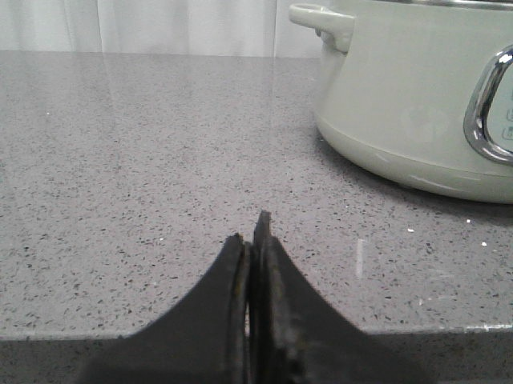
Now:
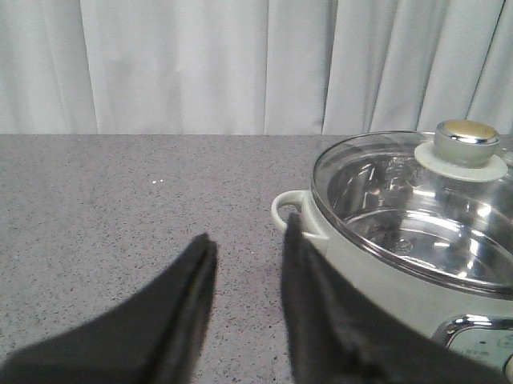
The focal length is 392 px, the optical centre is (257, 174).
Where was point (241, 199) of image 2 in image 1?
[252, 91]
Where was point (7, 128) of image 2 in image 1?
[10, 45]
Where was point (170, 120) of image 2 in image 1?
[177, 39]
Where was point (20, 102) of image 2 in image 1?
[24, 14]
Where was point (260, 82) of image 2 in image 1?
out of view
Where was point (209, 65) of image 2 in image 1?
out of view
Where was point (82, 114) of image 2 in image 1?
[86, 30]
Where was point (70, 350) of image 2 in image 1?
on the gripper
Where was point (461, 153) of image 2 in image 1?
out of view
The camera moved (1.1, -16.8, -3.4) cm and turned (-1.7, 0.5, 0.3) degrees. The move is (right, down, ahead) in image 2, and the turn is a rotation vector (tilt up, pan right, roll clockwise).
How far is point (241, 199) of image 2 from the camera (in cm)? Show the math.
In image 1: (252, 91)
Lens distortion: small
With the camera's turn undone = (252, 91) rotated by (1.7, -0.5, -0.3) degrees = (248, 79)
Shift in y = 79 - 199 = -120 px
Pixels from centre = 79 - 174 = -95 px
Depth = (focal length × move down - pixels from centre × move ahead) / shift = (392 × (-16.8) - (-95) × (-3.4)) / (-120) = (-6585.6 - 323) / (-120) = -6908.6 / (-120) = 57.6 cm
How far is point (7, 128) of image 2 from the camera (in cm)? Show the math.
In image 1: (10, 45)
Lens distortion: small
With the camera's turn undone = (10, 45) rotated by (1.7, -0.5, -0.3) degrees = (2, 33)
Shift in y = 33 - 128 = -95 px
Pixels from centre = 33 - 174 = -141 px
Depth = (focal length × move down - pixels from centre × move ahead) / shift = (392 × (-16.8) - (-141) × (-3.4)) / (-95) = (-6585.6 - 479.4) / (-95) = -7065 / (-95) = 74.4 cm
